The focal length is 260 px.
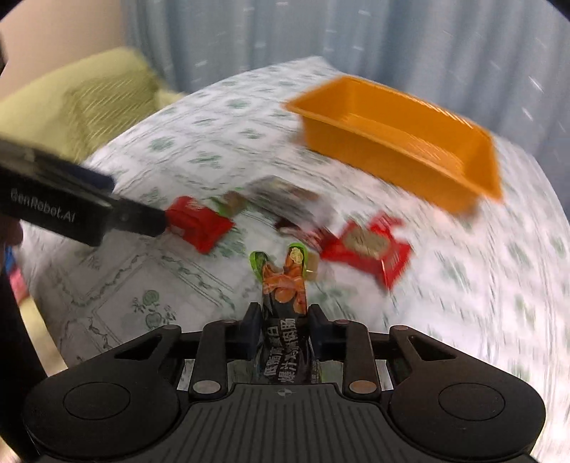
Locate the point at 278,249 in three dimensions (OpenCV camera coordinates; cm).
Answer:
(-0.5, 0.3, 22.3)

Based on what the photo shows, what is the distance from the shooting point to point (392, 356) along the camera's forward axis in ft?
0.260

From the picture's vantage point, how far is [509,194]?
31.9cm

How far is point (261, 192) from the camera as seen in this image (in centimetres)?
23.0

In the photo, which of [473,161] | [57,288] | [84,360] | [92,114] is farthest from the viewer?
[92,114]

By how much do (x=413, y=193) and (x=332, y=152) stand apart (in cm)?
11.1

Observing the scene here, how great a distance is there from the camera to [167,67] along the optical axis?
3.272 feet

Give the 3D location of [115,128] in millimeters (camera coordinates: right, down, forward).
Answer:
(-666, -467, 822)

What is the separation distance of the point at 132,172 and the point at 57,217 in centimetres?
23.9

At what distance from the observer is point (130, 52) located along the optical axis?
87.3 cm

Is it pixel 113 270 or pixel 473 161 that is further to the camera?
pixel 473 161

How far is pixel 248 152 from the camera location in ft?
1.051

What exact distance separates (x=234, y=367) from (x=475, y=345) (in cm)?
18.8

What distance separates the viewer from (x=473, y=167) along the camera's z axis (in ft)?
0.999

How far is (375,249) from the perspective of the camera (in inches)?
7.50

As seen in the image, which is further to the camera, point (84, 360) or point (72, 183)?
point (84, 360)

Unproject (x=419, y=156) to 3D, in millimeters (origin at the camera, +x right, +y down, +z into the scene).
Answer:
(135, -90, 233)

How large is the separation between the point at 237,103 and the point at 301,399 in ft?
1.594

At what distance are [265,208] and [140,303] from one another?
141 mm

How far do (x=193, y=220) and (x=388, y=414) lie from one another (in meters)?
0.201

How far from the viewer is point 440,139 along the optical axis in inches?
13.98

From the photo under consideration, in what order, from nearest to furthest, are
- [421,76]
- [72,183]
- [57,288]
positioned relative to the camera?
[72,183] < [57,288] < [421,76]

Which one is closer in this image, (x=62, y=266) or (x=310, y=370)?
(x=310, y=370)
